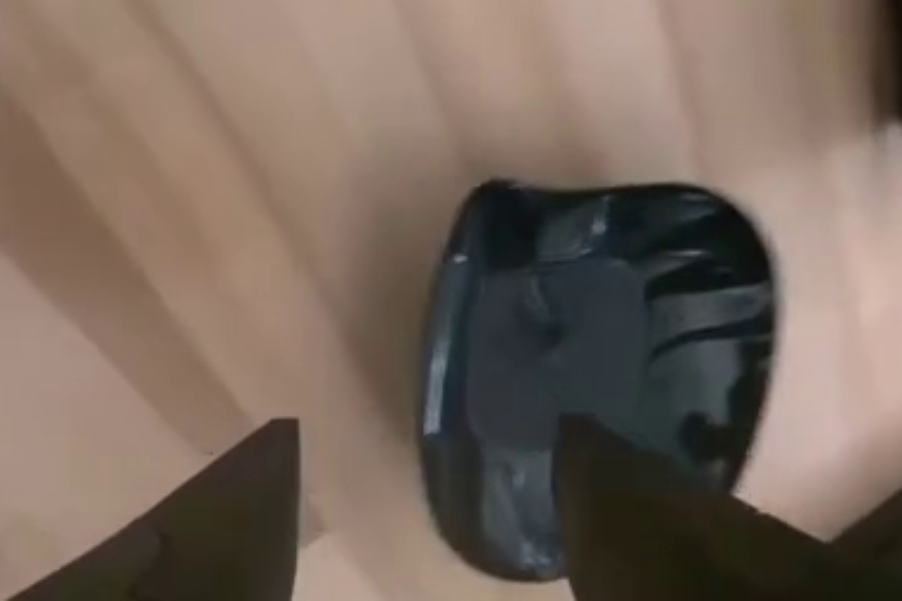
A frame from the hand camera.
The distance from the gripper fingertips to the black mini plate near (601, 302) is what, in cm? Straight-line range from the fingertips to the black mini plate near (601, 302): 6.5 centimeters.
